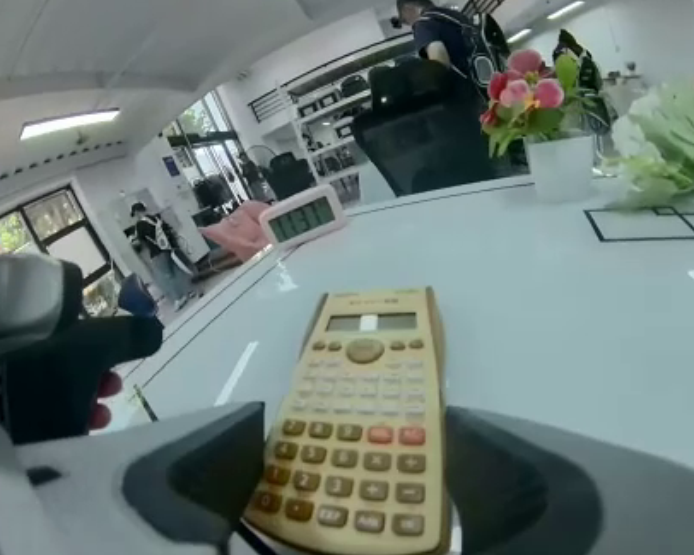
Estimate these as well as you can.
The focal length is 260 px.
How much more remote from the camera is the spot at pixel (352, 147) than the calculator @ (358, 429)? Close to 3.136 m.
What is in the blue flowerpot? The pot is white, with pink flowers.
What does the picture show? A gripper is positioned around a scientific calculator on a white table in a bright room, with a digital clock, flowers, chairs and people beyond it.
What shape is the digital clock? It is a rectangle with rounded corners.
